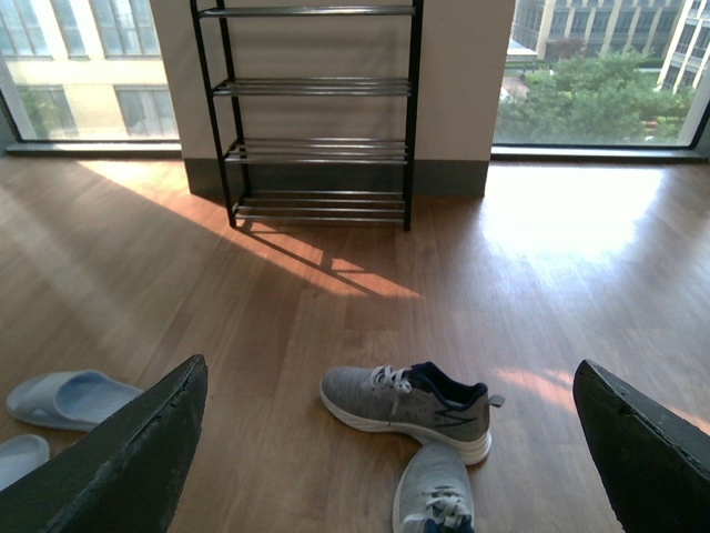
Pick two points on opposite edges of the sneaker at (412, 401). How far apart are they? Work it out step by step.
Real size ≈ 24.9 cm
Edge pixels: (327, 374), (488, 425)
Size in the image = sqrt((488 - 327)^2 + (425 - 374)^2) = 169 px
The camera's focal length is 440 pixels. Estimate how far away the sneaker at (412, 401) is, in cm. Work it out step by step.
Distance = focal length * real size / size in the image = 440 * 24.9 / 169 = 64.8 cm
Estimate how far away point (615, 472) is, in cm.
8.5
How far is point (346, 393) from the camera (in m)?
0.662
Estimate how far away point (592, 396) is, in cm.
9.2
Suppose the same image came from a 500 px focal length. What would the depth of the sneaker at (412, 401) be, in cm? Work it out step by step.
Distance = focal length * real size / size in the image = 500 * 24.9 / 169 = 73.7 cm
